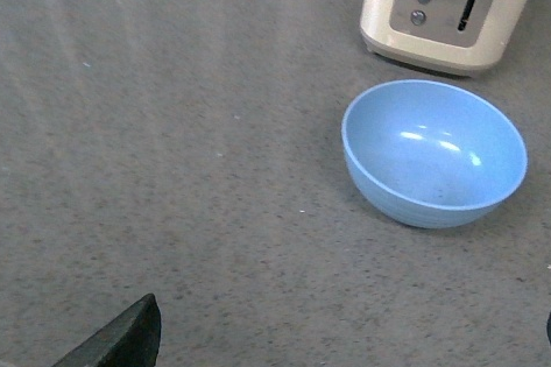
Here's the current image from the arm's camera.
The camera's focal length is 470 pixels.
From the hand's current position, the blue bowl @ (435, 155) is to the right.
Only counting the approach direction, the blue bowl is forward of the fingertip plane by eleven inches.
